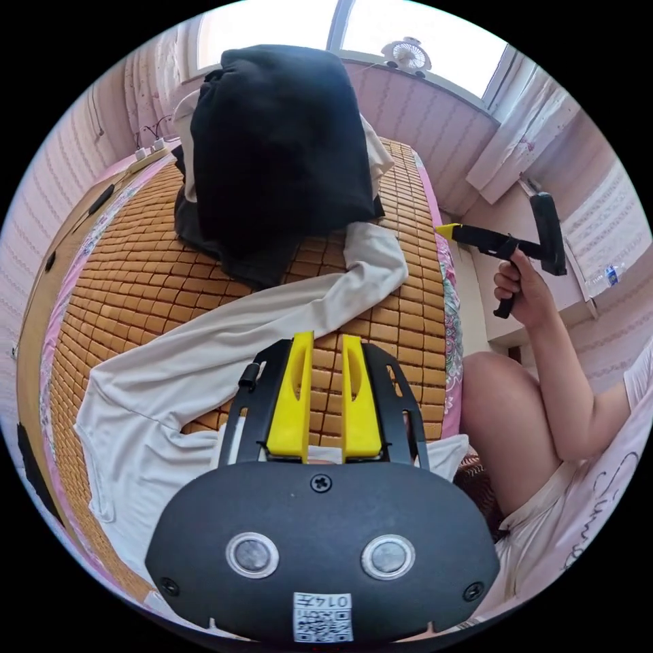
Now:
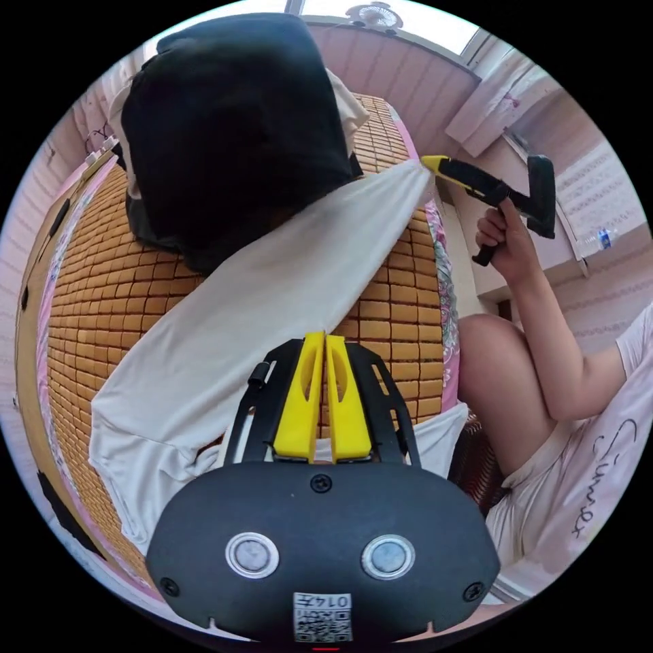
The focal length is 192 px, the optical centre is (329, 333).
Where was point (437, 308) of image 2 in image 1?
[442, 338]
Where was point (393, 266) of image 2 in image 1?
[404, 296]
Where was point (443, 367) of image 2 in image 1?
[445, 394]
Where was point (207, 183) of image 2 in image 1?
[255, 203]
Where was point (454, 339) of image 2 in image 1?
[458, 370]
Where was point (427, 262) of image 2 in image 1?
[436, 296]
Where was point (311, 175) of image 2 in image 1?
[341, 210]
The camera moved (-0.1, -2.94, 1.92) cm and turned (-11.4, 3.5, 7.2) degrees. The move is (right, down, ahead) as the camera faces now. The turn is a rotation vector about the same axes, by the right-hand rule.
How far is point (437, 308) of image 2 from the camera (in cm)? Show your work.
In image 1: (442, 338)
Lens distortion: too large to triangulate
Depth ≈ 24.0 cm
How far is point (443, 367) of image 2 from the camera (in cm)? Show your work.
In image 1: (445, 394)
Lens distortion: too large to triangulate
Depth ≈ 22.9 cm
